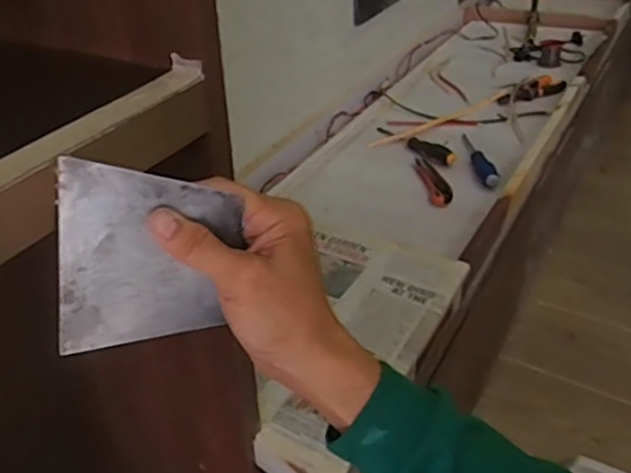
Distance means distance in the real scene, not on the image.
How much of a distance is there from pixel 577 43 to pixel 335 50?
2.037 feet

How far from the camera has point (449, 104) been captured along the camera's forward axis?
51.07 inches

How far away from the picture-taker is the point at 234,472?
644 millimetres

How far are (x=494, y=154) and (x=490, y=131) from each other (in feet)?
0.26

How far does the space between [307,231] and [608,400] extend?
988 mm

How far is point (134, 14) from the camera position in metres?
0.39

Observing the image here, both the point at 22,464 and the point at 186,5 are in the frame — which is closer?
the point at 186,5

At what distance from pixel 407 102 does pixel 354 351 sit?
3.518 feet

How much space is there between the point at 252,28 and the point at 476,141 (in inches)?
17.78

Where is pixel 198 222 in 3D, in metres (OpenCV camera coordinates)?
(-0.064, -0.008, 0.333)

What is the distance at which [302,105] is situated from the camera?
1.16m

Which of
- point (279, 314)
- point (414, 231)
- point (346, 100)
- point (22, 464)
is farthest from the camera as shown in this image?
point (346, 100)

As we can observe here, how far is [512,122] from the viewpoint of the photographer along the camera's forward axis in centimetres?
120.2

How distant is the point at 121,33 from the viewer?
409mm

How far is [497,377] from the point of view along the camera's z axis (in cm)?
125.2

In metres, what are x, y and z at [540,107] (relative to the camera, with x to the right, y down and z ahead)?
(0.421, -0.248, 1.237)

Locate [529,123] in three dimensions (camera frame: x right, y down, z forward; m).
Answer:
(0.388, -0.211, 1.200)

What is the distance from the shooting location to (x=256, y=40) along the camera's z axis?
1.00 metres

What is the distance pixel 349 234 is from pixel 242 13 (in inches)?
15.52

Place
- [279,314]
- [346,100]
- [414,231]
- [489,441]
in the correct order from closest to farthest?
[279,314], [489,441], [414,231], [346,100]

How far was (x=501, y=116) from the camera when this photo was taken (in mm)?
1218

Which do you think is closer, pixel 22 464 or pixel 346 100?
pixel 22 464

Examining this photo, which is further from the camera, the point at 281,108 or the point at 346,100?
the point at 346,100
